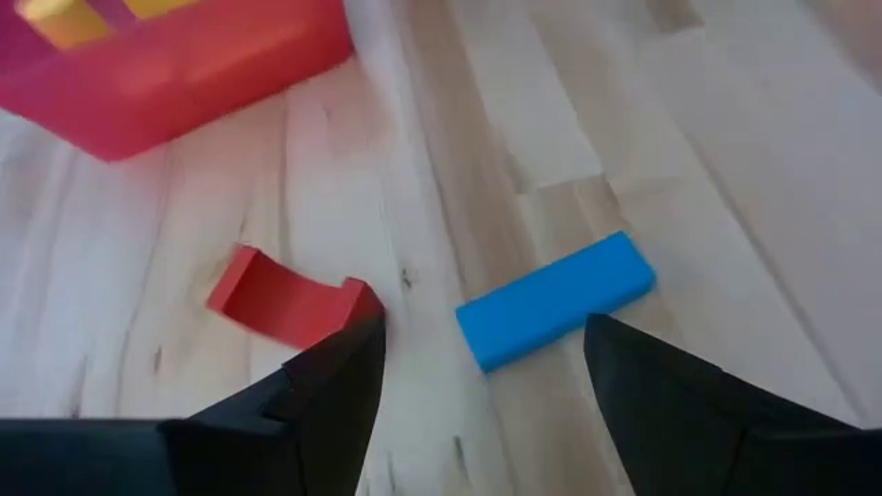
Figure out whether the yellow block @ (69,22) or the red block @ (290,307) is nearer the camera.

The red block.

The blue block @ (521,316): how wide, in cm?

Around 2.6 cm, I'd say.

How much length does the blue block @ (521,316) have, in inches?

I'd put the blue block @ (521,316) at 3.0 in.

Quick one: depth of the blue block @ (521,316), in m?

It's 0.171 m away.

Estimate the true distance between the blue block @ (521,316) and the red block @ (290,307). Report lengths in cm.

I get 9.7 cm.

